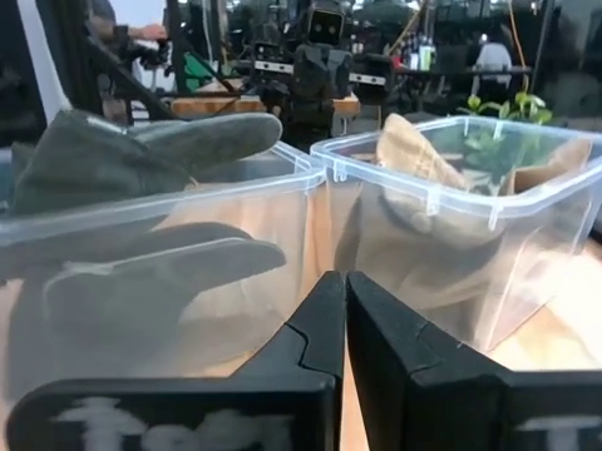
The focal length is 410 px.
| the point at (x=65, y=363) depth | 25.2 centimeters |
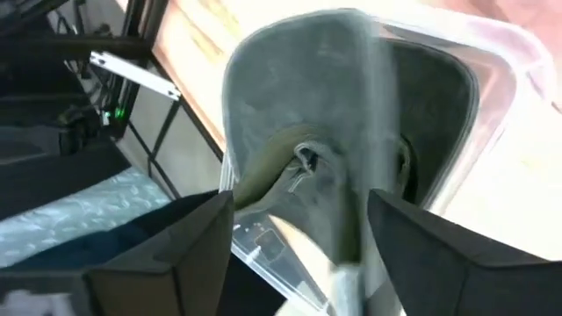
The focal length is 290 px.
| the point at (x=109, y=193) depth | 219.5 centimeters |
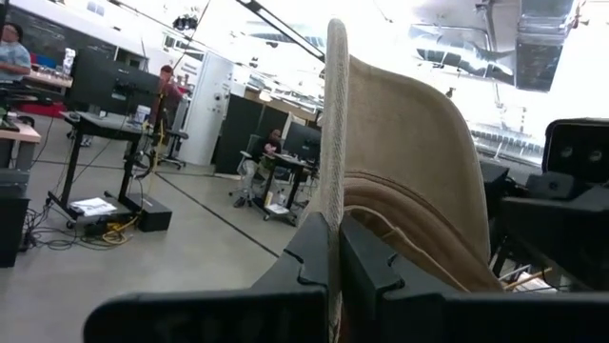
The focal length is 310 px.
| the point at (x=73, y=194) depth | 300.6 centimeters |
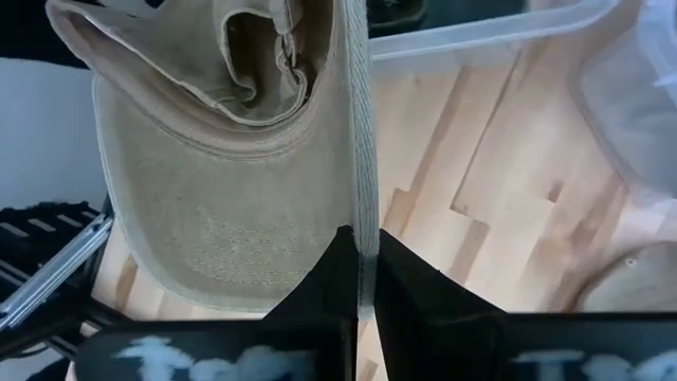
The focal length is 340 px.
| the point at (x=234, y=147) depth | 18.7 centimeters |
